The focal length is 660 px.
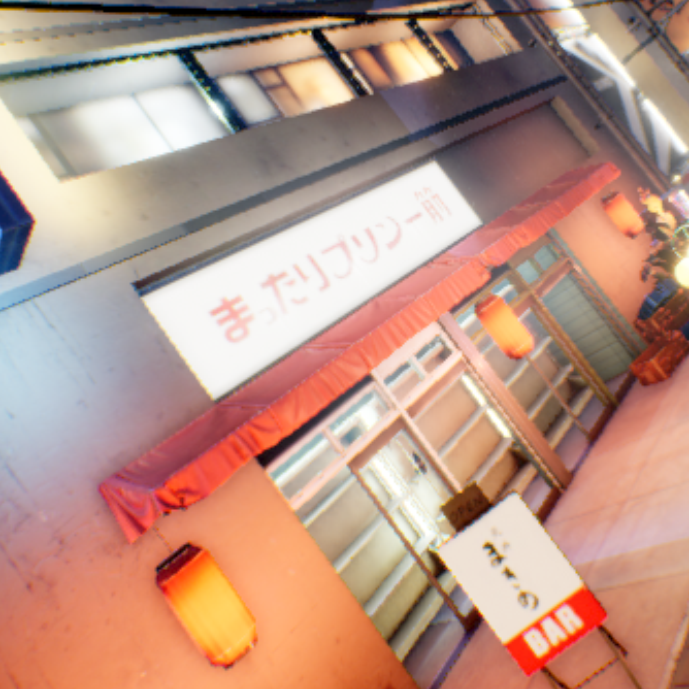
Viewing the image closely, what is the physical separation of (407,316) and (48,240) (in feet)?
12.9

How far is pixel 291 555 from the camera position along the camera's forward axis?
7150 millimetres

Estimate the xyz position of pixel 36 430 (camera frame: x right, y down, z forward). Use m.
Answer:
(-2.70, 0.69, 6.46)

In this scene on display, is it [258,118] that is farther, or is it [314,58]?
[314,58]

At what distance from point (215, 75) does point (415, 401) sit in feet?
20.4

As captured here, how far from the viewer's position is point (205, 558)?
6012mm

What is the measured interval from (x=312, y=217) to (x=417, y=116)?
3.37 metres

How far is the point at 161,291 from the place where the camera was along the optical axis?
781 cm

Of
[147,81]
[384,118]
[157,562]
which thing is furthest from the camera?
[384,118]

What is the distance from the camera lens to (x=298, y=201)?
904 centimetres

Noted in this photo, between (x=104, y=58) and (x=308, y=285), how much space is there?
397 centimetres

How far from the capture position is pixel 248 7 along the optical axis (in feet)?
33.2

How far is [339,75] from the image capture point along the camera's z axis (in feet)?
40.1

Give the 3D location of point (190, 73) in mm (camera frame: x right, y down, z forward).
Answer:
(-2368, -4266, 10127)

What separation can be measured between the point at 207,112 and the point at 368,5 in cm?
415

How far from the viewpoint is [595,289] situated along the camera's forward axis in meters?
12.0

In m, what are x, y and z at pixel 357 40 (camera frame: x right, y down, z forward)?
(0.27, -6.13, 12.56)

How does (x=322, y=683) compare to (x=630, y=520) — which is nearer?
(x=322, y=683)

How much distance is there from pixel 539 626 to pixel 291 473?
4.22 meters

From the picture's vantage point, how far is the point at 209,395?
7.37 m

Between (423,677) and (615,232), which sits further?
(615,232)

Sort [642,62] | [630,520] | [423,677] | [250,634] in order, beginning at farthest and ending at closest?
[642,62], [423,677], [630,520], [250,634]

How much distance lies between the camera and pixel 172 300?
7.84m
